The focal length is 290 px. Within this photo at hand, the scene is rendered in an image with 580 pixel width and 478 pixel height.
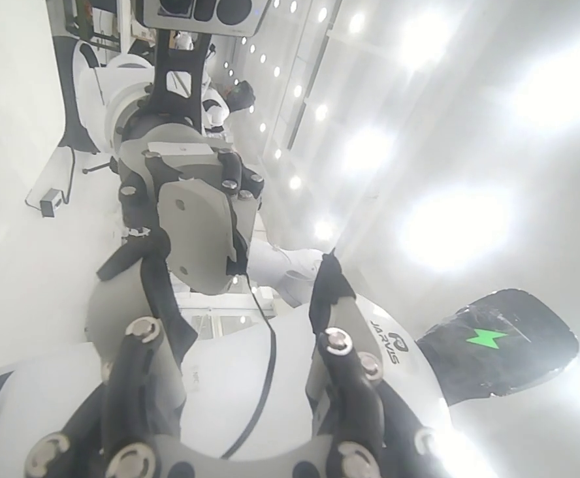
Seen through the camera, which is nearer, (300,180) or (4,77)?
(4,77)

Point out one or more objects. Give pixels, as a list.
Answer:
- thin black tie (273, 352)

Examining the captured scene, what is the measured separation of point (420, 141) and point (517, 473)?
13.344 ft

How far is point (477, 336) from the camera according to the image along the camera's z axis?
55.6 centimetres

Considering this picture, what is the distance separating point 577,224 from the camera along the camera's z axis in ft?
10.520

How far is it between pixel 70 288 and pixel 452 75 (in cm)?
507.7

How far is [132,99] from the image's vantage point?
0.214 metres

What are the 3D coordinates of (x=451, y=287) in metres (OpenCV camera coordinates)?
(2.050, 0.677, 4.073)

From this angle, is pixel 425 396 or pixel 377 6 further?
pixel 377 6

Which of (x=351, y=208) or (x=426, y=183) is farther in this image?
(x=351, y=208)

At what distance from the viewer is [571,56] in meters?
3.414

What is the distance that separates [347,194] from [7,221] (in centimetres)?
541.2

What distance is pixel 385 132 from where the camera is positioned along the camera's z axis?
16.355ft

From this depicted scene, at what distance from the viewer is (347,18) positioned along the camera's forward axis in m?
5.560

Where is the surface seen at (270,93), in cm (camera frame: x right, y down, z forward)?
(-51.7, -316.7, 689.3)

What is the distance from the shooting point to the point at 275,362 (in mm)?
410

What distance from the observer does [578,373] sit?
290.6 centimetres

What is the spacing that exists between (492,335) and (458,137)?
424.4 cm
